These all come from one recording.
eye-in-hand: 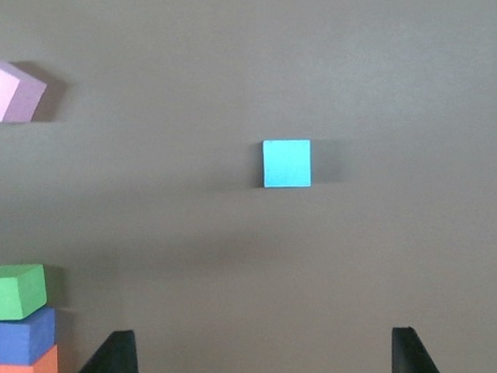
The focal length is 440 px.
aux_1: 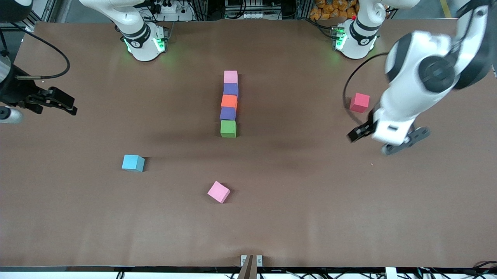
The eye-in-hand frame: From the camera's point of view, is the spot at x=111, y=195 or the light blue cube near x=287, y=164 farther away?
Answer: I'd go with the spot at x=111, y=195.
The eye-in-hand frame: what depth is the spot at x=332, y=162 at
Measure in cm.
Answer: Close to 59.7 centimetres.
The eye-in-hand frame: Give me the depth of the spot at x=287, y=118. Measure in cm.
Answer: 59.6 centimetres.
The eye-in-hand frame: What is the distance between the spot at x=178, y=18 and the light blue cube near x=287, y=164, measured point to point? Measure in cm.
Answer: I'd say 25.1 centimetres.
